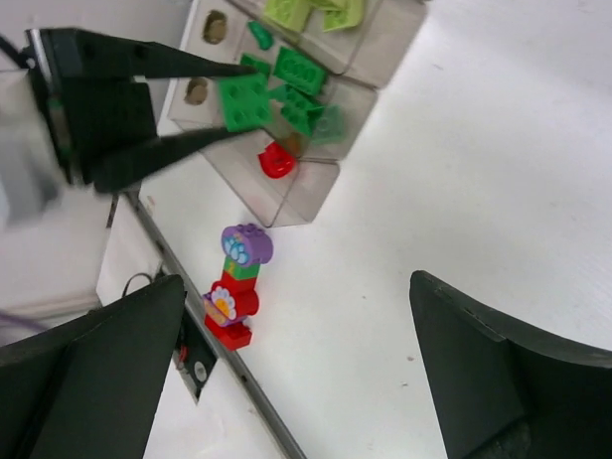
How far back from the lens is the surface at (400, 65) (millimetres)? 340 millimetres
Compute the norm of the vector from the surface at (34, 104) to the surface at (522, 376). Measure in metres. 0.226 metres
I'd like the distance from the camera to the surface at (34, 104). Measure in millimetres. 189 millimetres
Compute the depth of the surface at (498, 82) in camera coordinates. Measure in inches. 11.3 inches
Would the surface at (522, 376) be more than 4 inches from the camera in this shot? Nope
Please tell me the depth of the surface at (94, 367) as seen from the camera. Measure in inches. 3.5 inches
